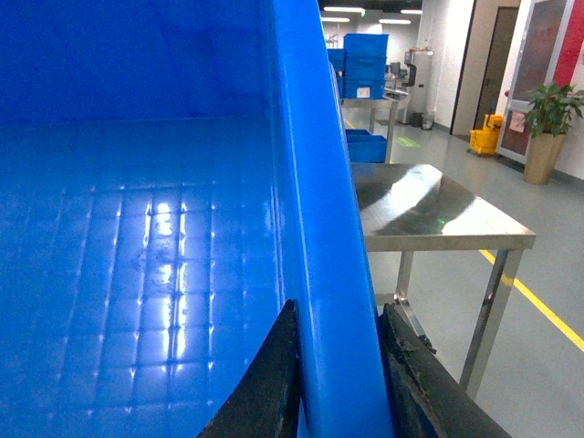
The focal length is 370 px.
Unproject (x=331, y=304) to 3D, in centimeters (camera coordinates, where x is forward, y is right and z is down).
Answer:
(7.8, 0.7, 1.6)

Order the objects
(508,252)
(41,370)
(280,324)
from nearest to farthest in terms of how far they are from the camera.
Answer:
(280,324) < (41,370) < (508,252)

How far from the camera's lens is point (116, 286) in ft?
0.79

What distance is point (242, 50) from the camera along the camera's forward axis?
0.794 ft

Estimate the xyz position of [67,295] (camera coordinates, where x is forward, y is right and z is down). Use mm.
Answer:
(236, -147, 44)

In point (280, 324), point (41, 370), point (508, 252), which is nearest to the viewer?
point (280, 324)

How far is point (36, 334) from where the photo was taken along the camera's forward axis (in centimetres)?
22.4

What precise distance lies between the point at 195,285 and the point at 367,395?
0.19 metres

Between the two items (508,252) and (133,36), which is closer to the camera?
(133,36)

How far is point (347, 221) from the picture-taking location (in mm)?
86

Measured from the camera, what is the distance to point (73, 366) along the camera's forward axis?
8.50 inches

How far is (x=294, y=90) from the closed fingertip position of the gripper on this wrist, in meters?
0.06

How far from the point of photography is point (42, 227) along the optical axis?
255 millimetres

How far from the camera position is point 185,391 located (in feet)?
0.68

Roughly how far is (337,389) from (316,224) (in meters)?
0.04

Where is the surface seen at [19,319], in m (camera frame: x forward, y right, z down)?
(0.227, -0.172, 0.058)

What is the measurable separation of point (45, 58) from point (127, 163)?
0.276 feet

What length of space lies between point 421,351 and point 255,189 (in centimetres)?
20.5

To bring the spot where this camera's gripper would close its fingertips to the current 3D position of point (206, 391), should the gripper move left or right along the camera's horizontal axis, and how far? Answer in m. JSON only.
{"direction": "left", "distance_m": 0.060}

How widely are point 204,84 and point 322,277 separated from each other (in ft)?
0.77

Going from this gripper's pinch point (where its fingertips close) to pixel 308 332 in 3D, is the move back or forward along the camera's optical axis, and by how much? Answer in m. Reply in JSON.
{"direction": "back", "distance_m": 0.025}

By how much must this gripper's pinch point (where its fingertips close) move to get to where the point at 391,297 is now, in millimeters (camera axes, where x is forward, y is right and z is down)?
(1469, 396, 277)

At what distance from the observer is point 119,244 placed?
0.823 ft

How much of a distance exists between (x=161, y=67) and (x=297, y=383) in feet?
0.82

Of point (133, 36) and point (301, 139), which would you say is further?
point (133, 36)

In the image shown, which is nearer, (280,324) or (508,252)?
(280,324)

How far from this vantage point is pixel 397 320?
87mm
